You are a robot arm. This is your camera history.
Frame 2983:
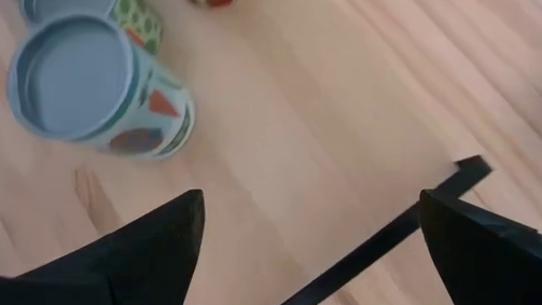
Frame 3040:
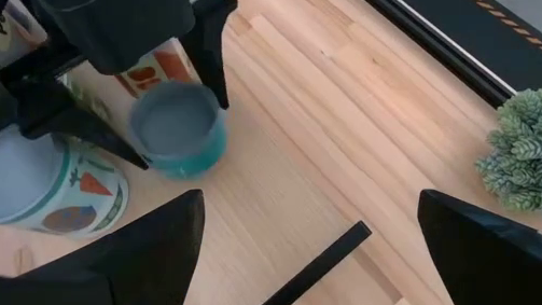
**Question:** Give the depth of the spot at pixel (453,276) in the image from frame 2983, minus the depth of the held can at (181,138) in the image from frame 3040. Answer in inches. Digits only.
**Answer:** -6.6

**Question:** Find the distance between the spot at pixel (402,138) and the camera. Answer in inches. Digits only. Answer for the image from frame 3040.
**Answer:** 16.8

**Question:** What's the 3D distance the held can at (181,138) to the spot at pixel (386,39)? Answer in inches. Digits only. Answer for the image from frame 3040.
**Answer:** 13.9

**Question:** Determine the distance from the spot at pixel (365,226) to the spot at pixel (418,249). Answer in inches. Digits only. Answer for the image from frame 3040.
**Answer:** 7.8

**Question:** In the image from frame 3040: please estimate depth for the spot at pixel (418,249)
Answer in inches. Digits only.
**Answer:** 15.0

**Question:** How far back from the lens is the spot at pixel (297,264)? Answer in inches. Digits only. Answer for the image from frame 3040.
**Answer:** 9.8

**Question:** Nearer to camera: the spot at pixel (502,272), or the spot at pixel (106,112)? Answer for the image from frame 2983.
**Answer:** spot at pixel (502,272)

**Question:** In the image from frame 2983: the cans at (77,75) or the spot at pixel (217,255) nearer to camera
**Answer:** cans at (77,75)

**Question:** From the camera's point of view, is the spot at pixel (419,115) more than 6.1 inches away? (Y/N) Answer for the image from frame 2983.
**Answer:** Y

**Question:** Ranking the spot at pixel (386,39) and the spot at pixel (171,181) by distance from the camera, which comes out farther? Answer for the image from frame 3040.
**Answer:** spot at pixel (386,39)

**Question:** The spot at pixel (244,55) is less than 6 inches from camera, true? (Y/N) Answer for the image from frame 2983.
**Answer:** N

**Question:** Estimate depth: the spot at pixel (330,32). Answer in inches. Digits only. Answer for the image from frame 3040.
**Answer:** 19.4

